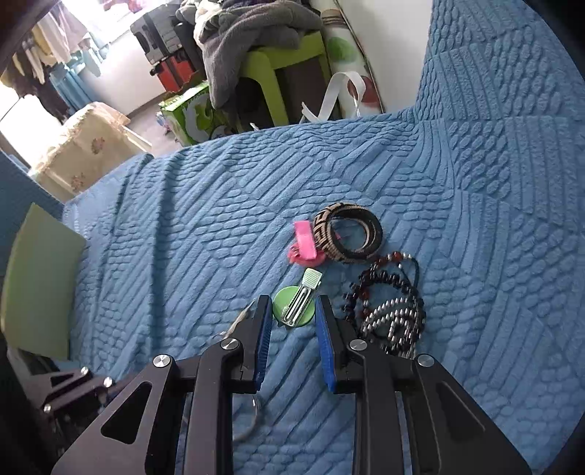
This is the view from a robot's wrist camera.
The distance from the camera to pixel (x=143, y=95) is 59.0 inches.
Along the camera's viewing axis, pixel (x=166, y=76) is 38.1 inches out.
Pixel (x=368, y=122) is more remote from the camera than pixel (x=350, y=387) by 5.8 inches.
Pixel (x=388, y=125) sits 8.1 inches from the camera.
